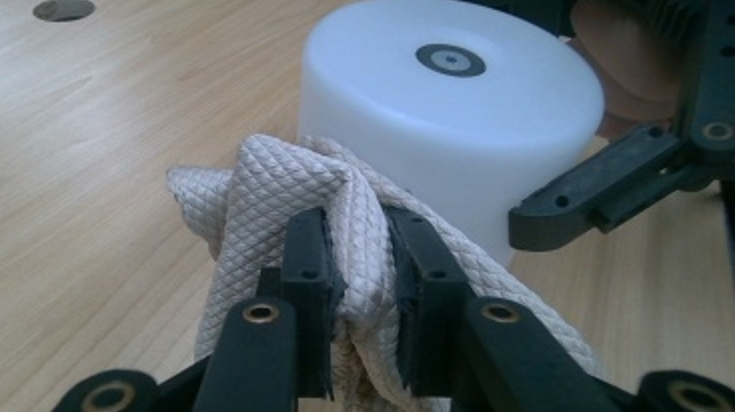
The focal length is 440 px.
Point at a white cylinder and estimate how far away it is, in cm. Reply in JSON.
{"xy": [447, 91], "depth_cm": 9.4}
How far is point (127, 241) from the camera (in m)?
0.22
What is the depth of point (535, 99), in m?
0.10
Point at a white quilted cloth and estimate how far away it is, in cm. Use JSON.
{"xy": [287, 179], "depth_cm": 9.4}
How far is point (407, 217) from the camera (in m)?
0.09
